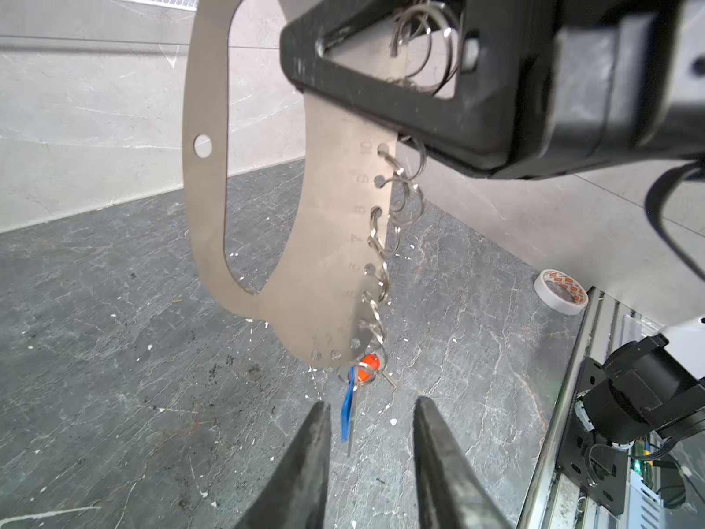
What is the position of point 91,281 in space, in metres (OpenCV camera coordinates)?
(-0.349, 0.021, 0.425)

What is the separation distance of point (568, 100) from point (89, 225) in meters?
0.634

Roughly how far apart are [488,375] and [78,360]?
1.655ft

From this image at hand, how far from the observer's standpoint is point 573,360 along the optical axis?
18.12 inches

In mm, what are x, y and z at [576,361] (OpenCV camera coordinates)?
(364, 145, 459)

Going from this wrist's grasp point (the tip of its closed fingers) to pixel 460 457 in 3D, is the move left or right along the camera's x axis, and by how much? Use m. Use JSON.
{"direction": "right", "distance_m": 0.021}

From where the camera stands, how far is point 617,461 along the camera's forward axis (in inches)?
13.84

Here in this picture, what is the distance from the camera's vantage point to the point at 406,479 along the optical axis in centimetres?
31.8

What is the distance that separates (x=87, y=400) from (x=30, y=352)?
0.308 ft

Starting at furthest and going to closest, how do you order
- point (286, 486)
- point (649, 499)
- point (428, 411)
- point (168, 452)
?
point (649, 499)
point (168, 452)
point (428, 411)
point (286, 486)

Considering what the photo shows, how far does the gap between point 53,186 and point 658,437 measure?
0.954 meters

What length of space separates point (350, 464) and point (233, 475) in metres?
0.114

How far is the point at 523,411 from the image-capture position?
389 mm

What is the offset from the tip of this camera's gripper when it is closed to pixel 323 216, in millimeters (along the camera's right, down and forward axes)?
(-16, -63, 12)

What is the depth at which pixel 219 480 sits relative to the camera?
0.299 meters

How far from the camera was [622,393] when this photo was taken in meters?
0.338

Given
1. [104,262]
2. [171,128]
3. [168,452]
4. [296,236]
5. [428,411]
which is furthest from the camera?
[171,128]

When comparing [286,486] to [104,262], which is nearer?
[286,486]

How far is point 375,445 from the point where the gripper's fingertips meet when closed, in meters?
0.278

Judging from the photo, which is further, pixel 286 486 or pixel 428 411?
pixel 428 411

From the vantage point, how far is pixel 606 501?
322 millimetres

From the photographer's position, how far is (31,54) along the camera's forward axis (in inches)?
15.89

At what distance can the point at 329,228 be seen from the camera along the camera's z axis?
0.355 feet

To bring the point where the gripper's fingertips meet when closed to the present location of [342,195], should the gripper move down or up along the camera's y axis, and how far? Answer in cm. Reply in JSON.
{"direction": "up", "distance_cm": 7.0}

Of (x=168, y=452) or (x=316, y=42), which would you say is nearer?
(x=316, y=42)

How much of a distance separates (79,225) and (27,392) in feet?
0.856

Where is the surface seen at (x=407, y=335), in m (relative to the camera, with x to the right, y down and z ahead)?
(0.085, 0.099, 0.445)
